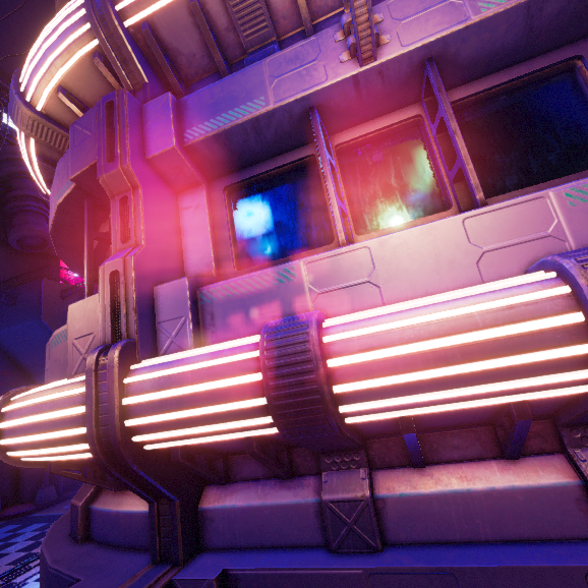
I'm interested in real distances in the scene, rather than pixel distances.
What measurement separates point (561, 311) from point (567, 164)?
211cm

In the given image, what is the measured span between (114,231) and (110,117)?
4.36ft

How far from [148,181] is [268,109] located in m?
1.50

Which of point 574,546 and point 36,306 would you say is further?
point 36,306

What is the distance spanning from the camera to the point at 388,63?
3092mm

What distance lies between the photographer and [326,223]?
3687mm

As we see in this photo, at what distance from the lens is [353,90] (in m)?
3.27

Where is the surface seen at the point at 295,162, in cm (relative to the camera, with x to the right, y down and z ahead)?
(1, -155, 381)

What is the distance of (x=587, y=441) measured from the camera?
238 cm

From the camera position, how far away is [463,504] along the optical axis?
2452 millimetres

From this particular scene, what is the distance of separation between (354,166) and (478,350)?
2578 millimetres

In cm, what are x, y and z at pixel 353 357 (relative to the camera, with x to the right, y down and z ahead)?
(37, 40, 206)

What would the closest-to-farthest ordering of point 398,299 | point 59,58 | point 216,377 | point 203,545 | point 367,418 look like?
point 367,418, point 216,377, point 398,299, point 203,545, point 59,58

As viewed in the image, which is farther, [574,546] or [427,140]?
[427,140]

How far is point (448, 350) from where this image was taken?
1.93 metres

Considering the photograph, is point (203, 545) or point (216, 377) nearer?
point (216, 377)

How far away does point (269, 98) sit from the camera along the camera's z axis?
11.1 ft

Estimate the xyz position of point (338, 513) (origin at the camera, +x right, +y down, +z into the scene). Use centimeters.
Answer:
(35, 174, 260)

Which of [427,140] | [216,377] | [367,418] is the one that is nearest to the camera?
[367,418]

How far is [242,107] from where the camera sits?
137 inches

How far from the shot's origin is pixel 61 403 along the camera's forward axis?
9.05 feet

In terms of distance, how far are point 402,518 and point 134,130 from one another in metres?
4.47

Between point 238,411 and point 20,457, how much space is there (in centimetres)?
290
